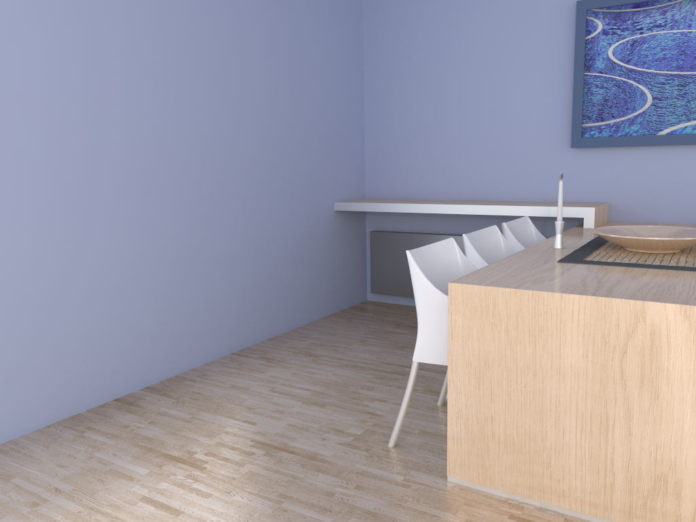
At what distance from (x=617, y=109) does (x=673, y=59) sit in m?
0.39

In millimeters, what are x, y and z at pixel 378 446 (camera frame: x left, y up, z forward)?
(-121, -742, 2415)

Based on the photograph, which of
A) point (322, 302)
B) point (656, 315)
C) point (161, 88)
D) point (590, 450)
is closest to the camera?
point (656, 315)

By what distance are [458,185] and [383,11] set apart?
1.44m

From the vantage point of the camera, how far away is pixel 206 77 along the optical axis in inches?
131

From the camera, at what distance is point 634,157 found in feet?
12.4

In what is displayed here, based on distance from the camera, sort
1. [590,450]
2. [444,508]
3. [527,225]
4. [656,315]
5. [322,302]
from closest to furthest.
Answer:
[656,315] → [590,450] → [444,508] → [527,225] → [322,302]

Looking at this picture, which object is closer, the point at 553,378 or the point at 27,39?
the point at 553,378

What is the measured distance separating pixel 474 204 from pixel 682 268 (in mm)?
1882

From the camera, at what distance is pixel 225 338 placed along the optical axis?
11.8ft

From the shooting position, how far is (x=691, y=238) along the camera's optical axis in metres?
2.39

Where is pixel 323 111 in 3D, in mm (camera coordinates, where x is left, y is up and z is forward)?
(176, 1064, 4280)

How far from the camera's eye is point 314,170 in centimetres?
424

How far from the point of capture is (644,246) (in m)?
2.50

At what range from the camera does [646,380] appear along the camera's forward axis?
5.71 feet

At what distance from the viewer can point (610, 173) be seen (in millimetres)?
3867

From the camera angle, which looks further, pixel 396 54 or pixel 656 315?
pixel 396 54

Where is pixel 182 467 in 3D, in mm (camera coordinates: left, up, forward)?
(624, -780, 2272)

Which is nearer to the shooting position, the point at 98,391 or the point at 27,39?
the point at 27,39

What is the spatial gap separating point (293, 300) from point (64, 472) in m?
2.07

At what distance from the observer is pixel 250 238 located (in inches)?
146

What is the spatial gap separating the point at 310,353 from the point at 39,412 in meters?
1.49

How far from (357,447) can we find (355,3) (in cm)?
343
